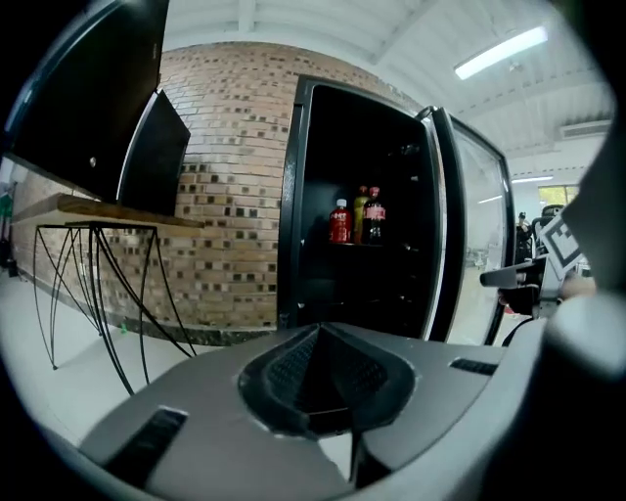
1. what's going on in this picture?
a fisheye view from a gripper shows a black cabinet with a few drink bottles inside, in front of a brick wall, with a wire-legged table off to the left.
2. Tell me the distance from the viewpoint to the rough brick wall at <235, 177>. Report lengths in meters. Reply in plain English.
The scene depth at the rough brick wall at <235, 177> is 0.731 m.
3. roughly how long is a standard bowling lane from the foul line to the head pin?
it's about 60 feet, or a little over 18 metres.
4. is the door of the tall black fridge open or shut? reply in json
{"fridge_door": "open"}
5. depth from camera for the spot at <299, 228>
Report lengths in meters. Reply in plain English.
In this image, the depth of the spot at <299, 228> is roughly 0.235 m.
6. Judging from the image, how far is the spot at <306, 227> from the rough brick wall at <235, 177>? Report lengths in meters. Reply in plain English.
Measured in 3D, the distance from the spot at <306, 227> to the rough brick wall at <235, 177> is 0.570 m.
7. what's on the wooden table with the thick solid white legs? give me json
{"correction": "the table's legs are thin black wire, not thick solid white ones", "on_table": "a large black object with flat panels"}
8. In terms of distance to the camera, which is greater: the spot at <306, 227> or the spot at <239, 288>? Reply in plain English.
Checking the spot at <306, 227> against the spot at <239, 288>, the farther from the camera turns out to be the spot at <239, 288>.
